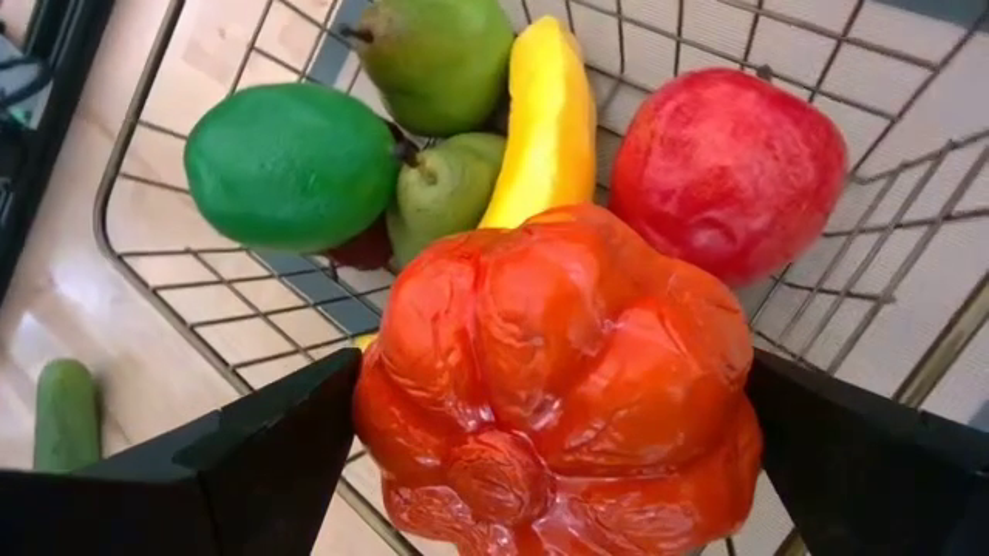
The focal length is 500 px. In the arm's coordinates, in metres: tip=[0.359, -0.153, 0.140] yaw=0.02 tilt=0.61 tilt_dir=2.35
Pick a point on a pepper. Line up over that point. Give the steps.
Pepper: pixel (564, 379)
Spot straight below the gripper: (545, 366)
Gap right in the image ≈ 0.014 m
Gap up in the image ≈ 0.001 m
Image right, in the arm's axes = (cos(yaw), sin(yaw)) = (cos(0.02), sin(0.02)) = (1.000, 0.020)
Image up, in the arm's axes = (-sin(yaw), cos(yaw)) = (-0.020, 1.000)
Move = gap right × image right + gap up × image up = 0.014 × (1.000, 0.020) + 0.001 × (-0.020, 1.000) = (0.014, 0.001) m
New position = tip + move = (0.359, -0.153) + (0.014, 0.001) = (0.373, -0.152) m
Length of the move = √(0.014² + 0.001²) = 0.014 m
Lined up already (within 0.02 m)? 0.014 < 0.02, so yes
